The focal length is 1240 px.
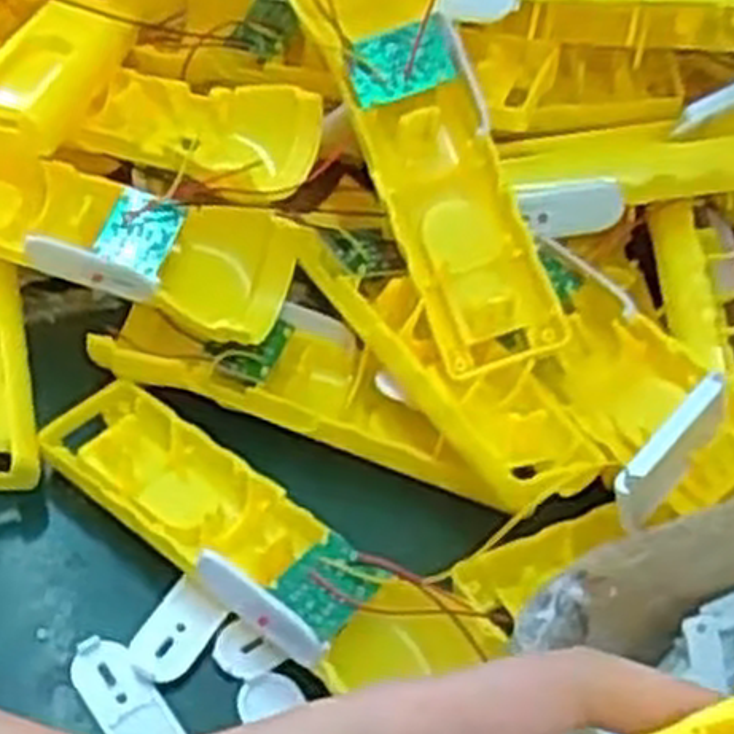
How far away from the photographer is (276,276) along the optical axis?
0.441 meters

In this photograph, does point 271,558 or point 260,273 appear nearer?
point 271,558

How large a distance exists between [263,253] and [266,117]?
5.7 centimetres

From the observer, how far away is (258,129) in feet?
1.520

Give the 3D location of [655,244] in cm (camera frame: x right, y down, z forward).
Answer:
(10.8, -4.6, 48.6)

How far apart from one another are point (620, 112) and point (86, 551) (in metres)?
0.255

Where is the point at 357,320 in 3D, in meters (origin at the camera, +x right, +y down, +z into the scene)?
(-0.004, -0.016, 0.431)

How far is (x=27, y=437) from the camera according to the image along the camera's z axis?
406 millimetres

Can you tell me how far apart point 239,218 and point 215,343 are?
0.149 feet

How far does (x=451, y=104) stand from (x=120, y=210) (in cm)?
12.2

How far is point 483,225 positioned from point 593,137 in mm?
74

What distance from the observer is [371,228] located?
1.488 feet

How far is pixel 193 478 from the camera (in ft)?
1.366

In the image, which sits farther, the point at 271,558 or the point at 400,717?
the point at 271,558

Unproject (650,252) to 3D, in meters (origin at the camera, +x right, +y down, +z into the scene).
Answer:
(0.108, -0.044, 0.491)

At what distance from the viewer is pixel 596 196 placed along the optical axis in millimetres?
454

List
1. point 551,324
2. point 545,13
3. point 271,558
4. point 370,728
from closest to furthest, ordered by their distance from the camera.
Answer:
point 370,728, point 271,558, point 551,324, point 545,13

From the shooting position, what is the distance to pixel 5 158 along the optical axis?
0.440 m

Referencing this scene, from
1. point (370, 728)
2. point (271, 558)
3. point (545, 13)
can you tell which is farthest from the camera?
point (545, 13)

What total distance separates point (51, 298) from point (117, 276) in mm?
73

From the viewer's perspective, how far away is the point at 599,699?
0.265m

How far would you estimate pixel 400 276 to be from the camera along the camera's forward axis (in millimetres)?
436

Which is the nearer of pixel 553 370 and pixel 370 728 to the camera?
pixel 370 728
